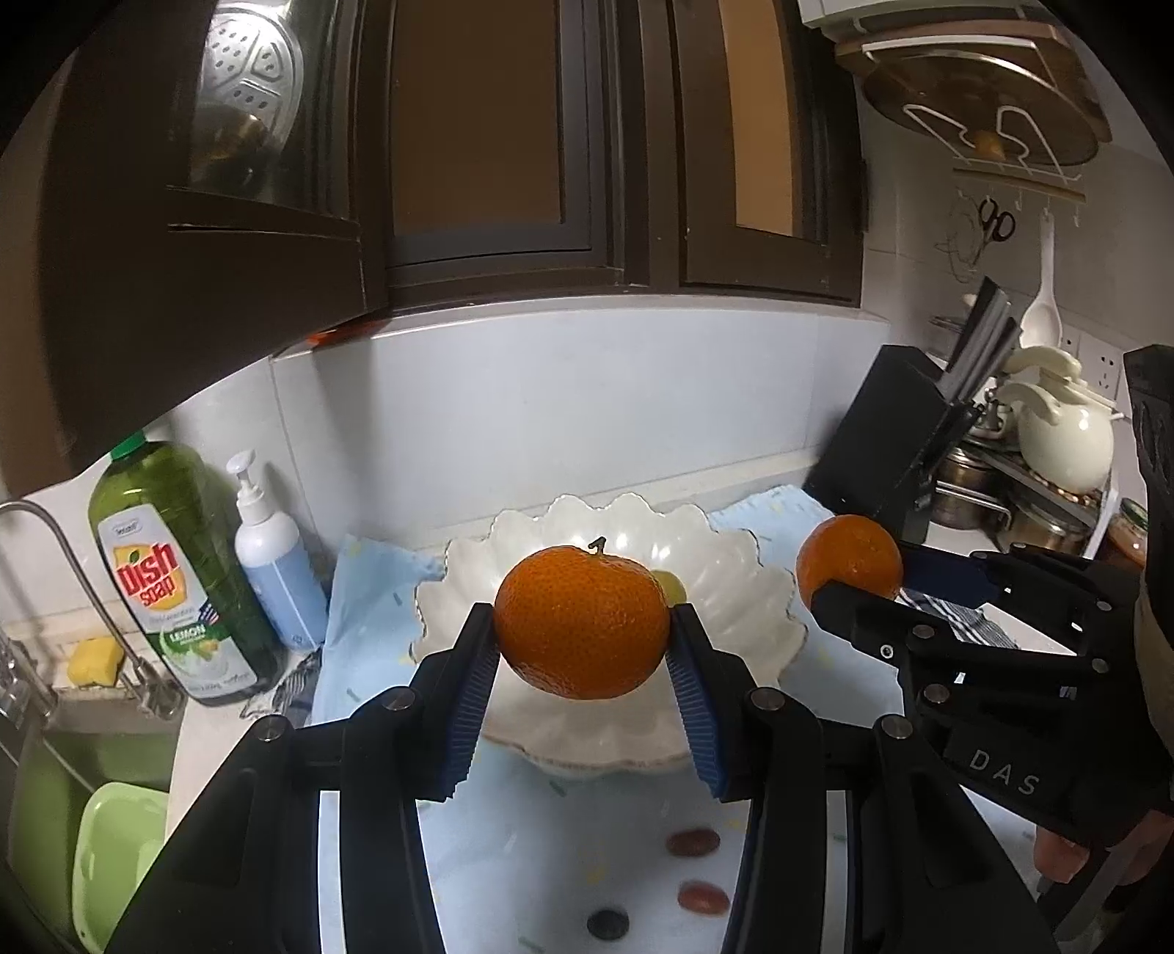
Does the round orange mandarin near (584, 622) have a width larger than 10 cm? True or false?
false

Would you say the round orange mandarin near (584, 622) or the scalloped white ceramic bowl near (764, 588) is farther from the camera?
scalloped white ceramic bowl

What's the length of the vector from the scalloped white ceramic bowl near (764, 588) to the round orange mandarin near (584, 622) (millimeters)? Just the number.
283

